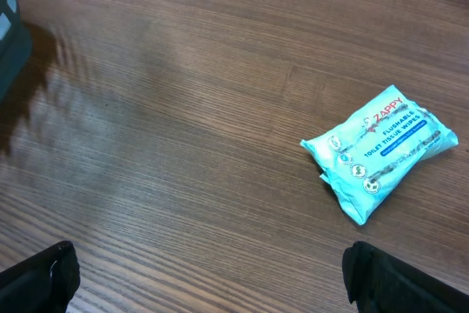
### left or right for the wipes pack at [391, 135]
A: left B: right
B

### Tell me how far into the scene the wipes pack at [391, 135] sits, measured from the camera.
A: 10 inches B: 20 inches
A

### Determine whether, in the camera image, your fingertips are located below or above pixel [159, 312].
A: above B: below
A

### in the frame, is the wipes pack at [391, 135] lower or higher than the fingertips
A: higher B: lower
A

